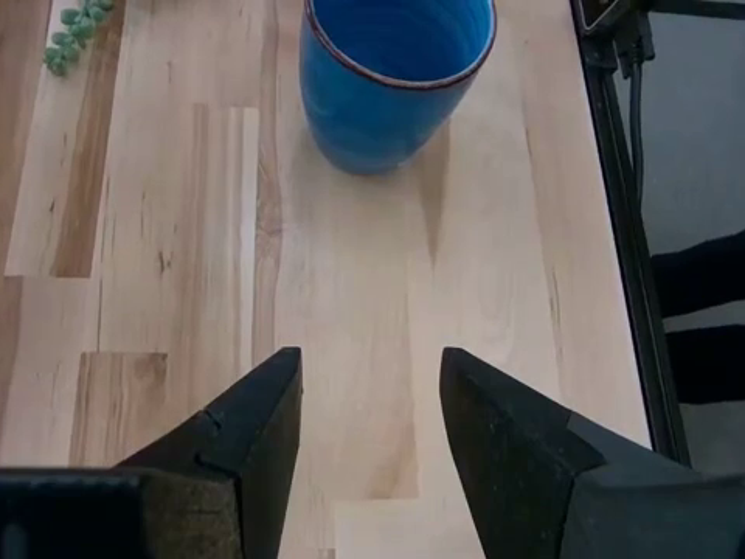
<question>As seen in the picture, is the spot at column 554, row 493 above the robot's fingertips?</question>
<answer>No.</answer>
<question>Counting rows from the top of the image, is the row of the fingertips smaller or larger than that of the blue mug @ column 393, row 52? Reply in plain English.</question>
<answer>The row number is larger for the fingertips.</answer>
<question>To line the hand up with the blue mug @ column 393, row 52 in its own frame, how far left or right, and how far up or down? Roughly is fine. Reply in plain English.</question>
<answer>Aligning the claw with the blue mug @ column 393, row 52 in gripper coordinates takes 0.02 m right and 0.08 m up.</answer>
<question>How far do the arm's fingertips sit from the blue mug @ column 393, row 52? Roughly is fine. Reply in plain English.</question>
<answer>From the end effector fingertips to the blue mug @ column 393, row 52 it is 0.23 m.</answer>
